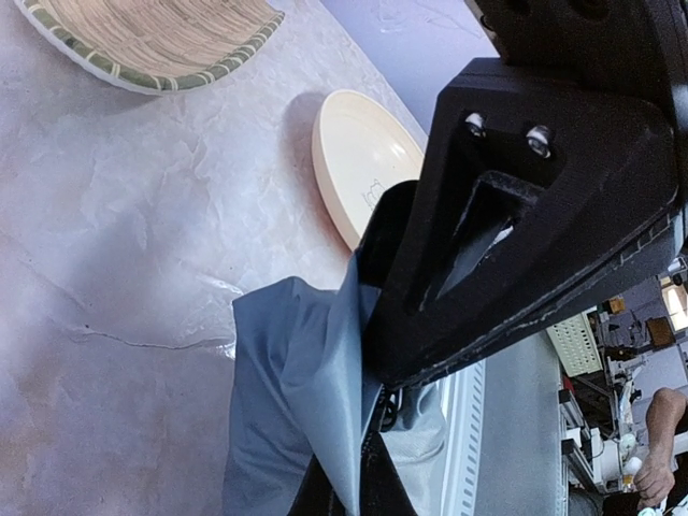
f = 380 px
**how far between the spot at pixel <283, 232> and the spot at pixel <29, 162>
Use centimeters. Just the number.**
14.9

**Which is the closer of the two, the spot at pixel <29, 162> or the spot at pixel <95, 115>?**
spot at pixel <29, 162>

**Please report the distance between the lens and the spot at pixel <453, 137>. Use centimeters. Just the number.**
8.4

